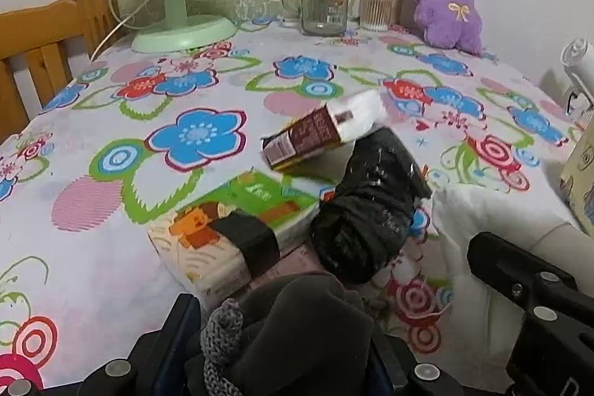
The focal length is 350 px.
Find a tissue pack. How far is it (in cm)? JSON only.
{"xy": [232, 231], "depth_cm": 15.0}
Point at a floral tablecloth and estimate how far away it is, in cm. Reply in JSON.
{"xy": [97, 169], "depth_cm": 24.4}
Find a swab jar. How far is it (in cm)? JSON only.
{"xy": [379, 9], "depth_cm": 50.2}
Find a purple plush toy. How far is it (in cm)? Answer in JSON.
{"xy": [443, 0], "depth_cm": 44.5}
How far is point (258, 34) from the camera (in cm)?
49.6
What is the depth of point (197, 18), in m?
0.529
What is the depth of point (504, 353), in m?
0.107
